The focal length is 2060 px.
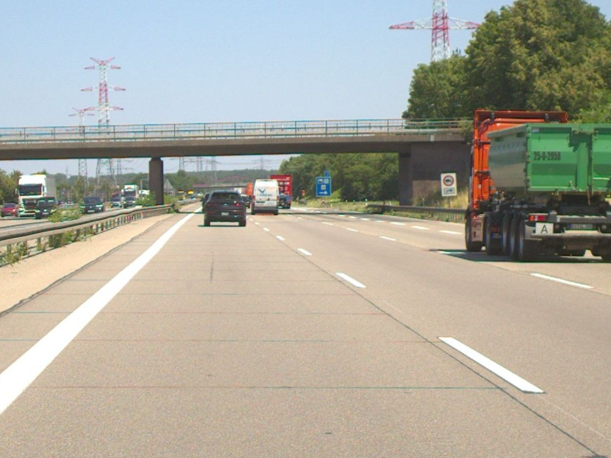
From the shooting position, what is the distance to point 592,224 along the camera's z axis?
45.6 m

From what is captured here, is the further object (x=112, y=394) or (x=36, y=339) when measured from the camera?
(x=36, y=339)

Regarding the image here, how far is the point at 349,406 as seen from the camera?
14.5 metres

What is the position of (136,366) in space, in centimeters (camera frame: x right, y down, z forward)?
(-147, 118, 1785)

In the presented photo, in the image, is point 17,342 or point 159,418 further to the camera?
point 17,342

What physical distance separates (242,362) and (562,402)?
157 inches

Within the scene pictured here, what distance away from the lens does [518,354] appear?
1972 cm

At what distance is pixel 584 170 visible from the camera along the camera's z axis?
4558cm

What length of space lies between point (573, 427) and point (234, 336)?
8.45 meters

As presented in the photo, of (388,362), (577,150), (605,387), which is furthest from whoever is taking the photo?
(577,150)

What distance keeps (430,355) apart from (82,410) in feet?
19.3

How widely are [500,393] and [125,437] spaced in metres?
3.98

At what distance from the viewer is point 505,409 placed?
48.1 feet

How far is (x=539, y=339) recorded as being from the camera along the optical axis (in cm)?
2136

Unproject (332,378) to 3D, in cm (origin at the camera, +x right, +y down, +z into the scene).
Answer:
(22, 122, 1697)

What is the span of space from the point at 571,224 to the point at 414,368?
2830cm

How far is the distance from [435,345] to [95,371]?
4.42m

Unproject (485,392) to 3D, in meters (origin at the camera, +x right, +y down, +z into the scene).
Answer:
(1.38, 1.25, 15.85)

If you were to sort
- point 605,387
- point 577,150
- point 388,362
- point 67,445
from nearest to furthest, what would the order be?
point 67,445 < point 605,387 < point 388,362 < point 577,150

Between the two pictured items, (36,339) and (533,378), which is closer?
(533,378)

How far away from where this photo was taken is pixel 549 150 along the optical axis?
46066 mm

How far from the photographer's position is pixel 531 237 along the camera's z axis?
4865 centimetres

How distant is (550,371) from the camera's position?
17.9 metres
